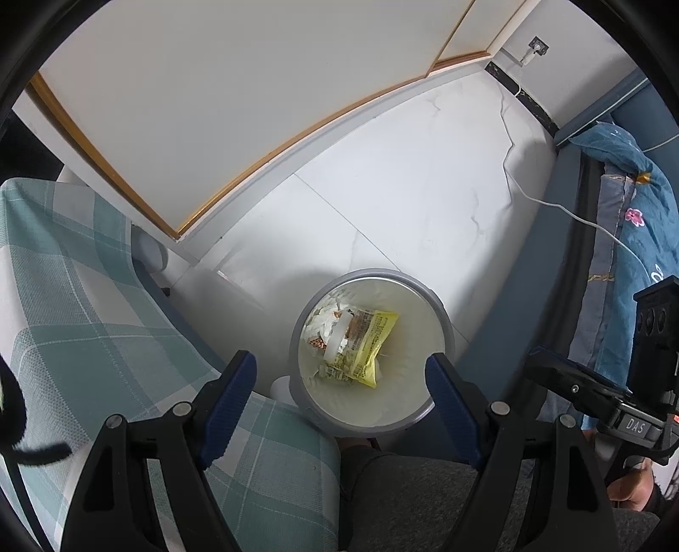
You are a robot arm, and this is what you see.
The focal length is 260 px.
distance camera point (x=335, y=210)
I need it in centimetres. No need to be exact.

54 centimetres

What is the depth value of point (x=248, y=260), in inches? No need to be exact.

19 inches

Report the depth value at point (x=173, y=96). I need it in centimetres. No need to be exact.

16 centimetres

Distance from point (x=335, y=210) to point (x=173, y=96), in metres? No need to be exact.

0.41 metres

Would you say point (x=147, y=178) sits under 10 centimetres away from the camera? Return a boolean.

false

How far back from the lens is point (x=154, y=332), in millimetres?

211 millimetres

